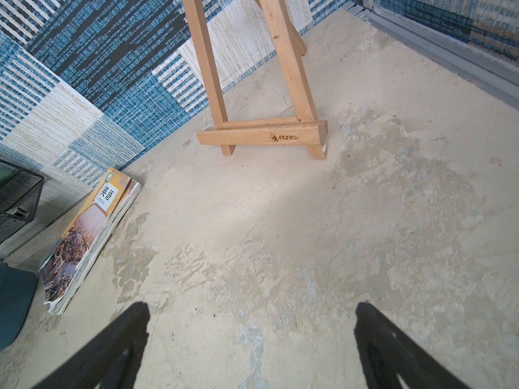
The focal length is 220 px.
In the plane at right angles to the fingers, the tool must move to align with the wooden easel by 5.2 centimeters right and 3.8 centimeters up.
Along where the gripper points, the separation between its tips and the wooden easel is 17.8 centimeters.
